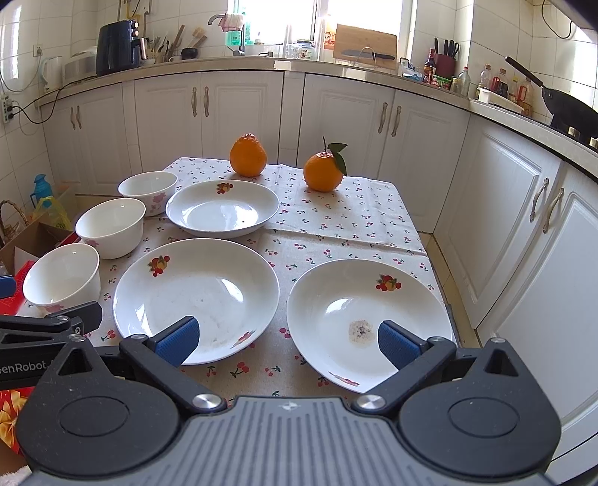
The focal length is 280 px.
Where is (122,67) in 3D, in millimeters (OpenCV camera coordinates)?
(-855, -970, 985)

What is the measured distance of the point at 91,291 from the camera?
24.6cm

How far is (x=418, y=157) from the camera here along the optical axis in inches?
43.66

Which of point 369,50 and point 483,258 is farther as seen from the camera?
point 369,50

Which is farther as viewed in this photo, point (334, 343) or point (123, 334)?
point (334, 343)

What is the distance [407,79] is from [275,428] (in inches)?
47.63

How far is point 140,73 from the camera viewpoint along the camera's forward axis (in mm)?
952

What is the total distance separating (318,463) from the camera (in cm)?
3.8

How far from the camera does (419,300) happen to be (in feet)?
1.006

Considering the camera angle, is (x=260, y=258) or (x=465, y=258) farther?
(x=465, y=258)

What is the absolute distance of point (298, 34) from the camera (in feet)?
3.891

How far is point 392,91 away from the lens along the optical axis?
3.126 feet

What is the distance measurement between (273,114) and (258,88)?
13.8 cm

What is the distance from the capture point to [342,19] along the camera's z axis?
1.153m

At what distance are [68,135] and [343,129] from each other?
1.595m

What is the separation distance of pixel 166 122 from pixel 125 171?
0.410 meters

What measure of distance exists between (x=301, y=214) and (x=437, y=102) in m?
0.952

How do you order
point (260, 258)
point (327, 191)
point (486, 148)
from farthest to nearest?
point (486, 148) → point (327, 191) → point (260, 258)

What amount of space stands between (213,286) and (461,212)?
1.141 meters

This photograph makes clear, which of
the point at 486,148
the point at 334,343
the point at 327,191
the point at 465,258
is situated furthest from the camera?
the point at 465,258

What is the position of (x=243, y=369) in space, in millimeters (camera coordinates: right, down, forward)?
(-42, 105, 242)

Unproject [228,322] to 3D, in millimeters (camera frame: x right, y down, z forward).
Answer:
(-64, 68, 279)

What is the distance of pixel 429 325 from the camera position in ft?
0.919
